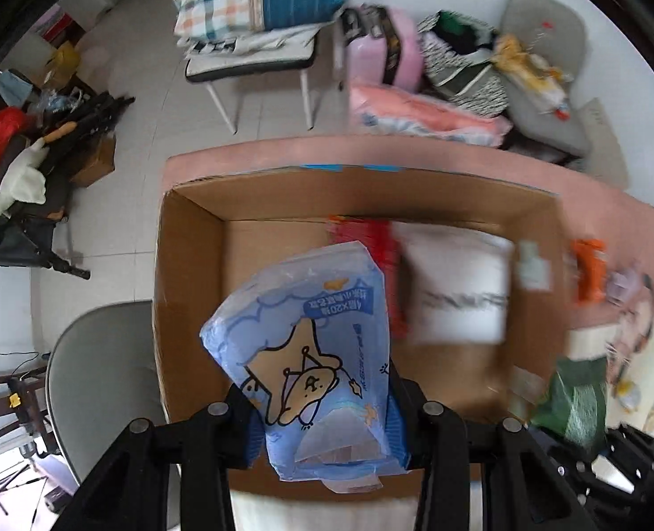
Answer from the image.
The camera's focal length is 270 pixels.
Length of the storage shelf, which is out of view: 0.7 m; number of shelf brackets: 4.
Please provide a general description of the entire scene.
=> A black gripper holds a printed plastic bag above an open container that has a red item and a white package inside. The container rests on a pinkish surface in a cluttered room with a light tiled floor. Chairs, bags and various other items are visible around it.
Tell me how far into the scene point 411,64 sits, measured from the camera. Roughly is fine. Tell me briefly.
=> It's about 603 mm away.
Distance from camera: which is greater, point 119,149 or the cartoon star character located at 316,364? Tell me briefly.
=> I'd go with point 119,149.
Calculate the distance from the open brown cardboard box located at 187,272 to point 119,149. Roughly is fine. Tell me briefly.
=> That's roughly 1521 mm.
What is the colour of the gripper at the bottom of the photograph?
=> The gripper is black.
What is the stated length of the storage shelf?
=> 0.7 m
